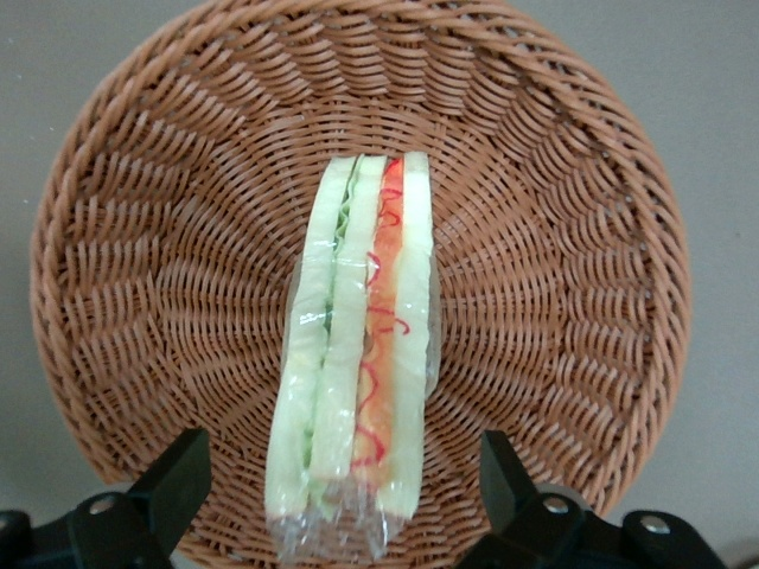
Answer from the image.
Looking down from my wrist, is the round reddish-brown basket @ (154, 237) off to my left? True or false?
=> True
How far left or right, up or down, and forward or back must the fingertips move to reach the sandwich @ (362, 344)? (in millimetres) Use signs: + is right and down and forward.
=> (5, -36, -4)
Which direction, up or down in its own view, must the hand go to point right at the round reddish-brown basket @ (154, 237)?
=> up
